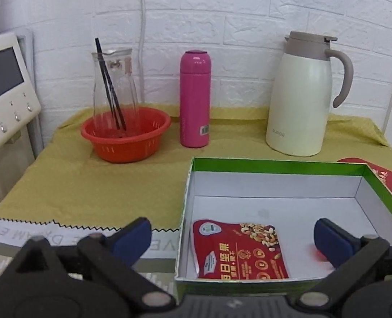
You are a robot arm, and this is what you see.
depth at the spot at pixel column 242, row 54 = 56.5cm
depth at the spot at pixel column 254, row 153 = 55.6cm
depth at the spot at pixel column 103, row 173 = 47.3cm
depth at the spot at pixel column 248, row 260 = 28.0cm
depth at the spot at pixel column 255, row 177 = 39.3cm
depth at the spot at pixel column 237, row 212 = 38.2cm
